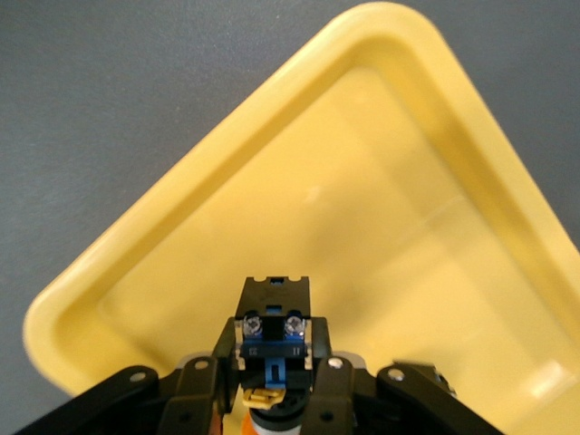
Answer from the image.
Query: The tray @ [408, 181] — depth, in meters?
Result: Roughly 0.210 meters
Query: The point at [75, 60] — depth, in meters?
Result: Roughly 0.176 meters
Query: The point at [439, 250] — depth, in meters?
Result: Roughly 0.225 meters
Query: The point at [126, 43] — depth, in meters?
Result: Roughly 0.176 meters
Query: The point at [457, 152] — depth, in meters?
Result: Roughly 0.199 meters
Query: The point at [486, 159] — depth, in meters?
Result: Roughly 0.187 meters
